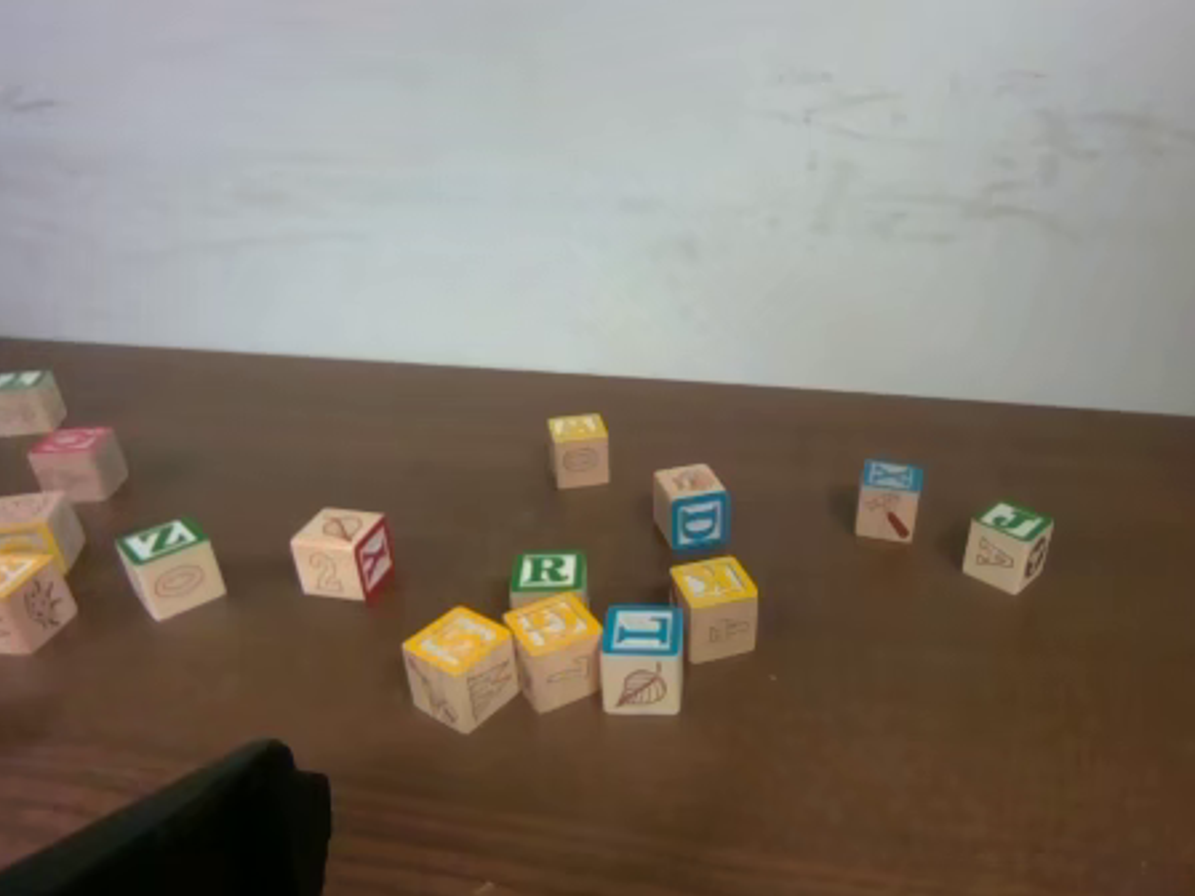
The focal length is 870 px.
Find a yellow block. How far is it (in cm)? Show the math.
Position in the image: (460, 638)
Edge pixels: (430, 660), (489, 618)
Apparent size = sqrt((489 - 430)^2 + (660 - 618)^2) = 72 px
Actual size: about 2.7 cm
Depth = focal length * actual size / apparent size = 870 * 2.7 / 72 = 32.6 cm
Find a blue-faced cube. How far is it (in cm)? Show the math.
Position in the image: (692, 497)
Edge pixels: (654, 508), (729, 508)
Apparent size = 729 - 654 = 75 px
Actual size: about 3.8 cm
Depth = focal length * actual size / apparent size = 870 * 3.8 / 75 = 44.1 cm
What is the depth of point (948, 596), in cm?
41.9
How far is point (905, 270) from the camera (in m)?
0.591
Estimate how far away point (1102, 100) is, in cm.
52.9
